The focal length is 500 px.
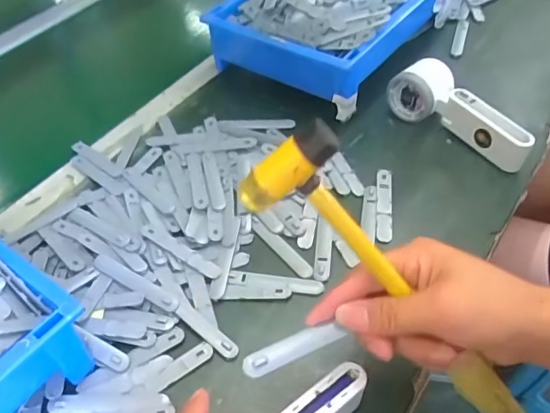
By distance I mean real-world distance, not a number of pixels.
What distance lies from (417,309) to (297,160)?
0.118 m

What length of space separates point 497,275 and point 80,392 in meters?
0.318

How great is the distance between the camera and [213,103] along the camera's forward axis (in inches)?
24.96

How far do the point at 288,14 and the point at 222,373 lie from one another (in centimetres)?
42.3

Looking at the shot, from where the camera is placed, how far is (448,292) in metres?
0.305

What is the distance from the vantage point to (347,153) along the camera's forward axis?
1.828 ft

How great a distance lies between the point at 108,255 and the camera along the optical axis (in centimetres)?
45.8

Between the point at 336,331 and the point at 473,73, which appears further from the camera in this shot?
the point at 473,73

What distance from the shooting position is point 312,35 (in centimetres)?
57.0

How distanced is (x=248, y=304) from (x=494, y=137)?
307 millimetres

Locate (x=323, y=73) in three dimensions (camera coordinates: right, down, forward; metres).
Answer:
(0.053, -0.147, 0.561)

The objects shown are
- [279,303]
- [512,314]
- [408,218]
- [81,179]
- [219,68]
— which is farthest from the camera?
[219,68]

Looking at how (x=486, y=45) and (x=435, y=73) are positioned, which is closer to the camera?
(x=435, y=73)

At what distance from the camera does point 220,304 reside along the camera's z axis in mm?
435

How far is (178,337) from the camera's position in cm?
41.3

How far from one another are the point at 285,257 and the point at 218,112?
0.244 meters

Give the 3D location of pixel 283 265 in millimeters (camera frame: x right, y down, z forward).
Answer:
(8, 56, 468)

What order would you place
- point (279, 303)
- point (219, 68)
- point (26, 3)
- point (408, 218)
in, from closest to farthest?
1. point (279, 303)
2. point (408, 218)
3. point (219, 68)
4. point (26, 3)

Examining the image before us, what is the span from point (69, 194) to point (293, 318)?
0.286m

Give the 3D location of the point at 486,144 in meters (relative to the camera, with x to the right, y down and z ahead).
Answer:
(0.221, -0.064, 0.538)

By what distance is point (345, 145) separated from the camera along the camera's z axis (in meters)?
0.568

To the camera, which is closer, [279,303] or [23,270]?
[23,270]

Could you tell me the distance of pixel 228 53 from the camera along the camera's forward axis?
64.2cm
